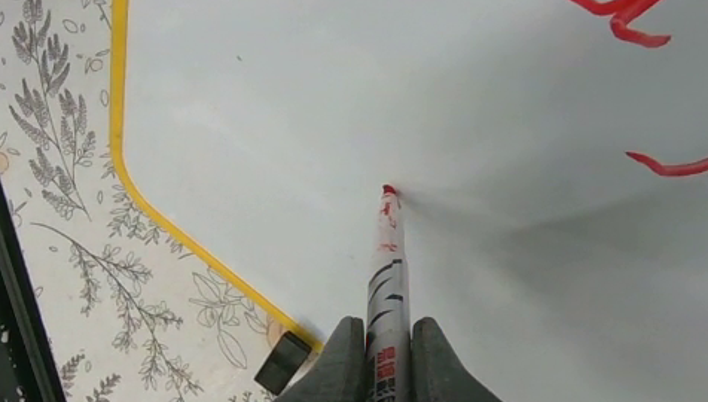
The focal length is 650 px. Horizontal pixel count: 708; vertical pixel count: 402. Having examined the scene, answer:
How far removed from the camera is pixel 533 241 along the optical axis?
17.6cm

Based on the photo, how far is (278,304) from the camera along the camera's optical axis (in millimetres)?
260

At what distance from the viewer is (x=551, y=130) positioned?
155mm

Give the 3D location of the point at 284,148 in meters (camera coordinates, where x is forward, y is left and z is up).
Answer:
(0.213, 0.022, 0.017)

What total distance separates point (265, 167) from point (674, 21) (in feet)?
0.444

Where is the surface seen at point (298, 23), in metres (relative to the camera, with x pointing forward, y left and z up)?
(0.186, 0.015, 0.049)

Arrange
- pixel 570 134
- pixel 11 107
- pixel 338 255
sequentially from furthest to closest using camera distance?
pixel 11 107, pixel 338 255, pixel 570 134

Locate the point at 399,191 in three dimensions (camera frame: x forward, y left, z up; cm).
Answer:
(19.4, -1.4, 0.3)

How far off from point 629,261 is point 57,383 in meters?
0.266

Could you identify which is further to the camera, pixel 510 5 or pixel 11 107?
pixel 11 107

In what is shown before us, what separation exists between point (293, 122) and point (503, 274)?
0.261 ft

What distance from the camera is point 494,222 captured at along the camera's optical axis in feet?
0.588

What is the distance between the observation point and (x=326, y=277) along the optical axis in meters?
0.234

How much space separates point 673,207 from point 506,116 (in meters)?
0.045

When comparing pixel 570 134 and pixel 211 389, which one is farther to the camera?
pixel 211 389

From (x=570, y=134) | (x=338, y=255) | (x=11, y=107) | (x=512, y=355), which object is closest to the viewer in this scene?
(x=570, y=134)

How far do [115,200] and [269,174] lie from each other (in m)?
0.122

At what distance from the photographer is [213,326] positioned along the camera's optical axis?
11.70 inches

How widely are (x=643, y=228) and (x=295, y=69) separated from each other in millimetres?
107

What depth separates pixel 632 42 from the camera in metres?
0.134

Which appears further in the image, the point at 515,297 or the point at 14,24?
the point at 14,24

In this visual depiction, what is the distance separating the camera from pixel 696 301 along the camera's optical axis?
0.512 ft

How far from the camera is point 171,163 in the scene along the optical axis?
0.250m
